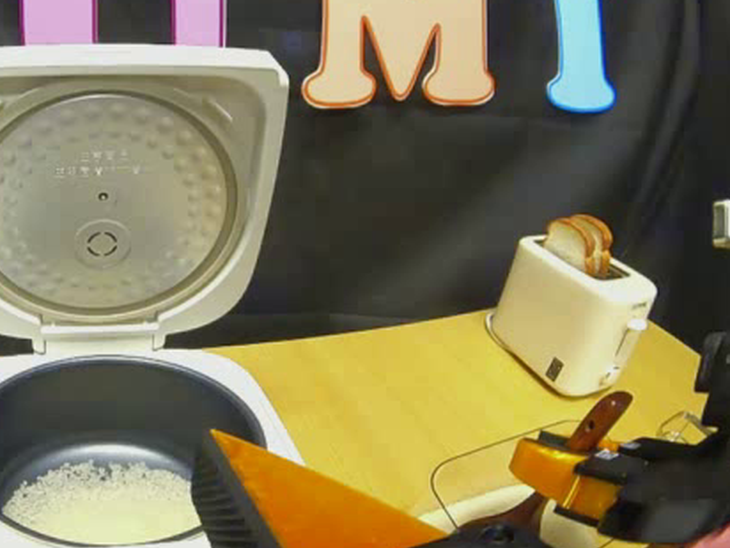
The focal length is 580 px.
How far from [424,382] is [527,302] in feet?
0.628

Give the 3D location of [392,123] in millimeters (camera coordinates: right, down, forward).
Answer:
(49, -226, 773)

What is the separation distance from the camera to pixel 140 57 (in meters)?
0.277

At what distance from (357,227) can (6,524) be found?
658 mm

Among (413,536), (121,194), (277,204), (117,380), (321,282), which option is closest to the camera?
(413,536)

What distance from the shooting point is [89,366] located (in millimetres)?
375

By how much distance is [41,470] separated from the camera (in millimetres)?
377

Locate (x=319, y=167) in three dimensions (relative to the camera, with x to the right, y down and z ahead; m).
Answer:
(-0.058, -0.159, 0.757)

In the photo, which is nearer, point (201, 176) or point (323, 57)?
point (201, 176)

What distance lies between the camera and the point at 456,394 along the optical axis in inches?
27.87

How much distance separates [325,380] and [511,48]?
598 mm

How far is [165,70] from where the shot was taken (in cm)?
28.2

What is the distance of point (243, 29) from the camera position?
24.50 inches

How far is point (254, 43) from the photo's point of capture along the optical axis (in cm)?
63.6

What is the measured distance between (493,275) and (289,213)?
403mm

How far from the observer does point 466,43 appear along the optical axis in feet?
2.518

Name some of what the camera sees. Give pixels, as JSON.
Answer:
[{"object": "rice cooker", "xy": [87, 543]}]

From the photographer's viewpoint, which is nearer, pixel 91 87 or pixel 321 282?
pixel 91 87
